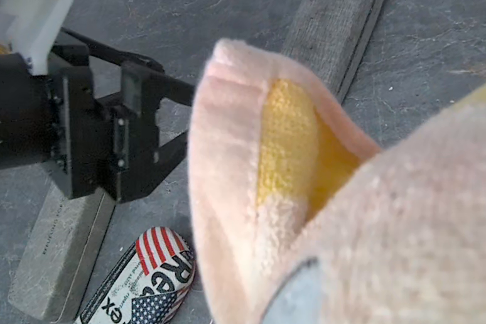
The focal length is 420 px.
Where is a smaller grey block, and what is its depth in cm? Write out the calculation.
Pixel: (53, 271)
Opposite edges: (28, 239), (94, 264)
Apparent size = √((94 − 28)² + (264 − 239)²) = 71 px
Physical size ≈ 7.2 cm
Distance from the camera = focal length × physical size / apparent size = 420 × 7.2 / 71 = 42.6 cm
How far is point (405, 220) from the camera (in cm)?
5.6
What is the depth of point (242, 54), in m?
0.105
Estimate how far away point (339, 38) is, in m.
0.322
